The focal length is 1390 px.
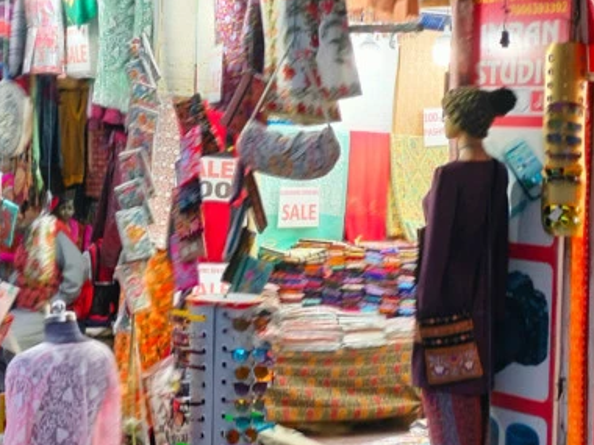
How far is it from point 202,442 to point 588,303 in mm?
1915

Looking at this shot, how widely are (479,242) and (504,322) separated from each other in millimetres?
438

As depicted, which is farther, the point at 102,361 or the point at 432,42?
the point at 432,42

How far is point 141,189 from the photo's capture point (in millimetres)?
7196

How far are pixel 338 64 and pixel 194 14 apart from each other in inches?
70.0

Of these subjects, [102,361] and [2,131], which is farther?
[2,131]

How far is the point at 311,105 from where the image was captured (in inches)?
214

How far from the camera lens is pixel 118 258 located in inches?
324

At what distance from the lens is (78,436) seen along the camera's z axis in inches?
218

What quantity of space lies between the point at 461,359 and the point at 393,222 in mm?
2740

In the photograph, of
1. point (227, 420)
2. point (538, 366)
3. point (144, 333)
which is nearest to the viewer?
point (227, 420)

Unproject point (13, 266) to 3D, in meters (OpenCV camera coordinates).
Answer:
(-1.68, 0.26, 8.20)

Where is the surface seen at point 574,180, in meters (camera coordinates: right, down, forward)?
(1.15, -0.17, 5.78)

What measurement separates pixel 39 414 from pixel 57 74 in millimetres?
2830

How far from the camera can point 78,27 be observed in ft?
24.8

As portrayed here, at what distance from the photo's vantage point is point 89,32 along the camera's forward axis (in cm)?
751

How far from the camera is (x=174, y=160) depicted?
723 centimetres

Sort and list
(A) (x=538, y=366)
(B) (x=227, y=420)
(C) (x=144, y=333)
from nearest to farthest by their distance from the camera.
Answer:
(B) (x=227, y=420) → (A) (x=538, y=366) → (C) (x=144, y=333)

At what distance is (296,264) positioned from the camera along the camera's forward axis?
26.0ft

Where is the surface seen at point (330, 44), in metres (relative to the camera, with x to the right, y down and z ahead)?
(0.13, -0.70, 5.47)

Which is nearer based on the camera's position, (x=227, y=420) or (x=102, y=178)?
(x=227, y=420)

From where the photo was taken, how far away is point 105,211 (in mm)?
8134

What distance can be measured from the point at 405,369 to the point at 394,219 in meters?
1.04
